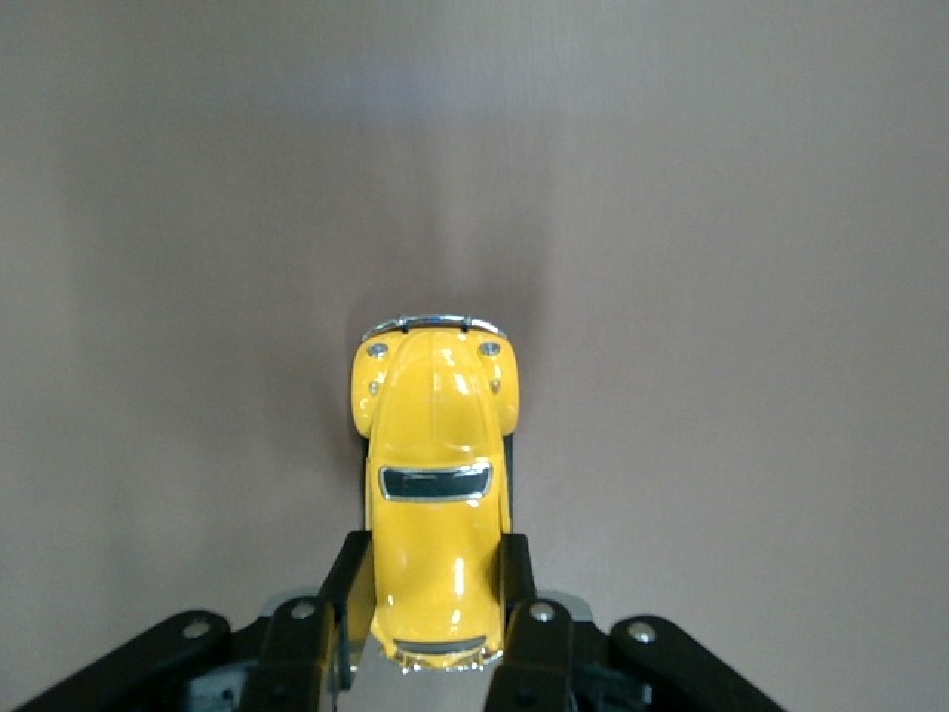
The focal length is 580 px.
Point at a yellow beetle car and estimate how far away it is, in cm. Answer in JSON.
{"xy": [433, 490], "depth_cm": 14.6}
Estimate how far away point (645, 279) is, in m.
0.170
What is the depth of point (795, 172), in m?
0.168
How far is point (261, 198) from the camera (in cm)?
15.7
